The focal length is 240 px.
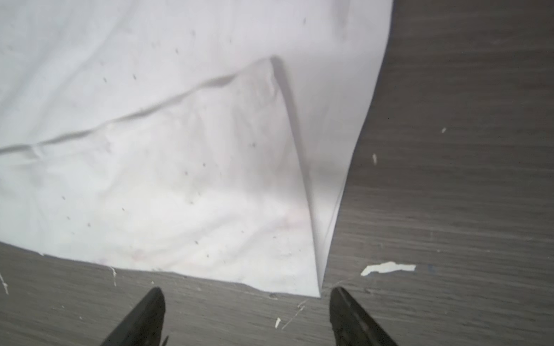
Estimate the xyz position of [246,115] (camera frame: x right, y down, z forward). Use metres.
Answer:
(-0.022, -0.038, 0.165)

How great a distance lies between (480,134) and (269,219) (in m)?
0.140

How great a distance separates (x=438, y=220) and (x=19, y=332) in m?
0.423

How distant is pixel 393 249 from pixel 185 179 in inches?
6.13

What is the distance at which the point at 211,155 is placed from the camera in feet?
0.565

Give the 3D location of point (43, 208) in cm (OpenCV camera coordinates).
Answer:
(-20.7, 3.0, 19.4)

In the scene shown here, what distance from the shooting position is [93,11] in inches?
6.57

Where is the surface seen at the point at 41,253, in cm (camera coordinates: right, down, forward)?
(-23.4, 7.4, 21.8)

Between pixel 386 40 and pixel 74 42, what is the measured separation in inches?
9.17

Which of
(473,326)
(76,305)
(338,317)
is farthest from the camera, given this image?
(76,305)

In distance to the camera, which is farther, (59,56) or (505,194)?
(59,56)

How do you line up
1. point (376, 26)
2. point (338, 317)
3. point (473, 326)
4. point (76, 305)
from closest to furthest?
point (338, 317), point (376, 26), point (473, 326), point (76, 305)

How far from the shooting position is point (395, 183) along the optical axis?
165mm

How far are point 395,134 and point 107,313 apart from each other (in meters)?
0.288

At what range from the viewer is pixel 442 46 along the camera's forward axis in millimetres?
148

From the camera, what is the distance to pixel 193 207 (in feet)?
0.593

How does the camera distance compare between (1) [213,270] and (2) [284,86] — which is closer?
(2) [284,86]

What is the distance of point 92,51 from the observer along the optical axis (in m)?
0.171

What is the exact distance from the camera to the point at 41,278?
228mm

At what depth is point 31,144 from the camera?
18.8cm

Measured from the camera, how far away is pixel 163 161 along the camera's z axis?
178mm

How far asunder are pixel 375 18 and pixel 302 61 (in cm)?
4.9

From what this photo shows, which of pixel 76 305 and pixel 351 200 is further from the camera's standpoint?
pixel 76 305
